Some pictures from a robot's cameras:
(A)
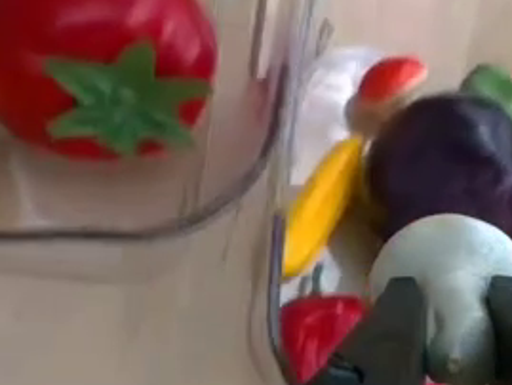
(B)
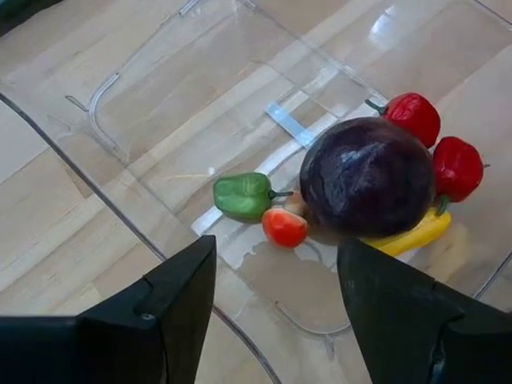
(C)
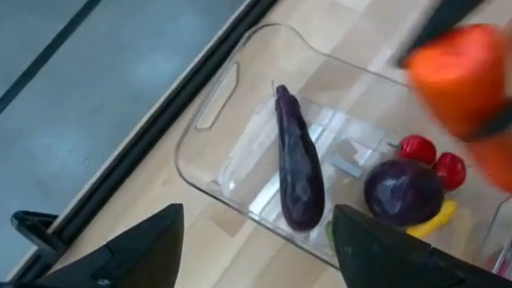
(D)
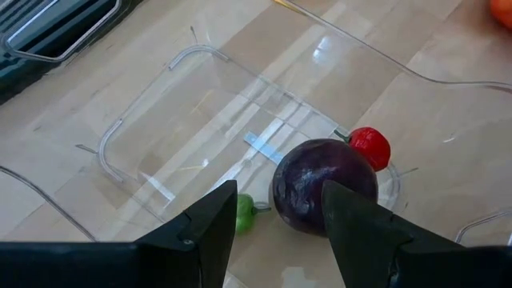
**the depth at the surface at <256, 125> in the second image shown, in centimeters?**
~23.0 cm

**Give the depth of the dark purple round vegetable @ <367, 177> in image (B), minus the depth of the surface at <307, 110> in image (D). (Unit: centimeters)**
-6.1 cm

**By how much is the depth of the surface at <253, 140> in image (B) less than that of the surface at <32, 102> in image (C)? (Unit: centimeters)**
117.4 cm

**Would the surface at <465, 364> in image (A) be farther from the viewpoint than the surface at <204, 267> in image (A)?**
no

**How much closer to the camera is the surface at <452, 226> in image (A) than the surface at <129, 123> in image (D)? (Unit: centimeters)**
10.8 cm

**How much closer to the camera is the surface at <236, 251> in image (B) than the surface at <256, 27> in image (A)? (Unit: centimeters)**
5.3 cm

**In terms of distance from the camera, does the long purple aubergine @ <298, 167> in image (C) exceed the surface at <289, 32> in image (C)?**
no

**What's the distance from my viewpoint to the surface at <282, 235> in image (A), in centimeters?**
~23.6 cm

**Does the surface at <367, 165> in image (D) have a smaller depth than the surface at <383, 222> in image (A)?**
yes

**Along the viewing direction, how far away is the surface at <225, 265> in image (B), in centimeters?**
~21.1 cm

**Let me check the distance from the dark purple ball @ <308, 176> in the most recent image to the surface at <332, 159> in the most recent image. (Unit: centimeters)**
~1.8 cm

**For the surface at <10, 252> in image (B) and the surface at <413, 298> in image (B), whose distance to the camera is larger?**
the surface at <10, 252> in image (B)

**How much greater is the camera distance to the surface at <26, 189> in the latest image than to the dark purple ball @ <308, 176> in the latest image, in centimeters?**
~4.9 cm

